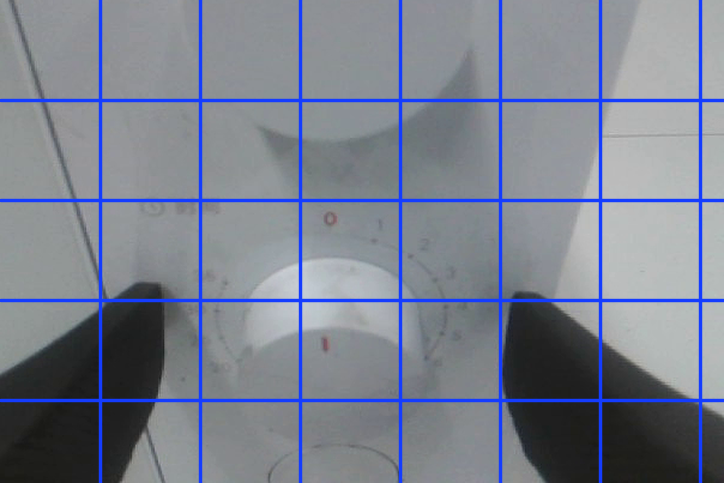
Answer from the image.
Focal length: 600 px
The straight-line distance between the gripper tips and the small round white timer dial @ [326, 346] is 1.3 centimetres.
